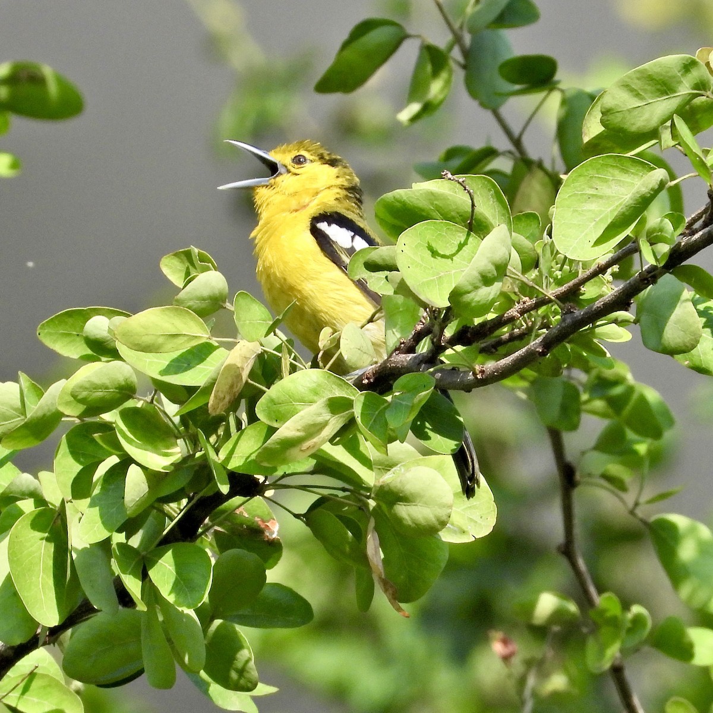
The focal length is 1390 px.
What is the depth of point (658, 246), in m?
0.24
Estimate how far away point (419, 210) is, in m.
0.25
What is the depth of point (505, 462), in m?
0.54
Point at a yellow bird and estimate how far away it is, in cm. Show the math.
Location: (320, 252)
Edges: (246, 143), (466, 494)
Size in the image = √((466 − 246)² + (494 − 143)²) = 414 px
True size ≈ 13.0 cm
Depth = focal length × true size ÷ size in the image = 1390 × 13.0 ÷ 414 = 43.6 cm
